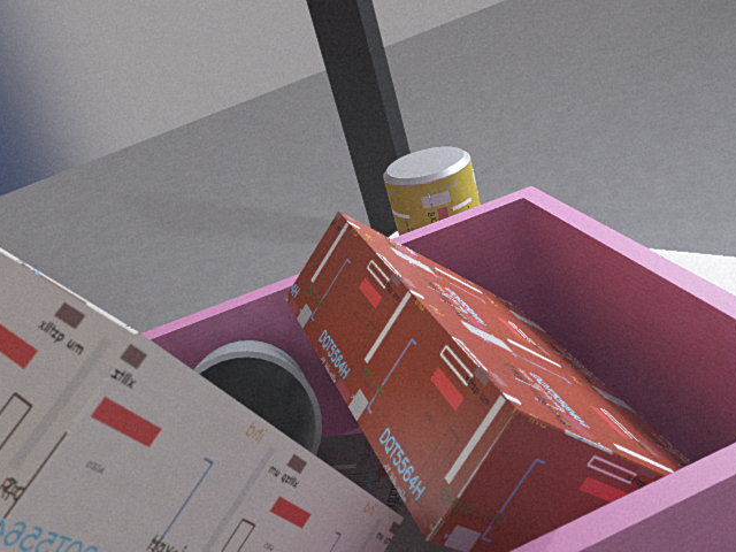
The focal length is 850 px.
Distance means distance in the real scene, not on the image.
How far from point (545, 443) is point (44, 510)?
182mm

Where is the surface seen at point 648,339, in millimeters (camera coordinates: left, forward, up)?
(-155, 466, -35)

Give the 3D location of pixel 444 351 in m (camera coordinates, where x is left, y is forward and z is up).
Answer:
(-0.032, 0.353, -0.031)

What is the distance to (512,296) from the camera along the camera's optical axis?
586mm

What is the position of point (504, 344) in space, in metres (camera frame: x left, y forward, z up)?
(-0.065, 0.406, -0.033)

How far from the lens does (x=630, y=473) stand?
33.6 centimetres

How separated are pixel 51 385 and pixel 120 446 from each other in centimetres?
2.2

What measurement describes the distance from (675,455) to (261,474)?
22.8 cm

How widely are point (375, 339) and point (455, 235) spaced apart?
17.3cm

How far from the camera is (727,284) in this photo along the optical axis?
62.5cm

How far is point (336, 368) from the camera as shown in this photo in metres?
0.420

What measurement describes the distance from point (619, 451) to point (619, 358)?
0.183 m

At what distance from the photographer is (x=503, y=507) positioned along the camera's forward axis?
320mm

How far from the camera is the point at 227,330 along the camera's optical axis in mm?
530

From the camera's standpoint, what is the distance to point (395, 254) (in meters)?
0.464

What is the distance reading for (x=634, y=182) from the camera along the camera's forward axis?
2.702 meters

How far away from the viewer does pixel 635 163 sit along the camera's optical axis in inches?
111.50
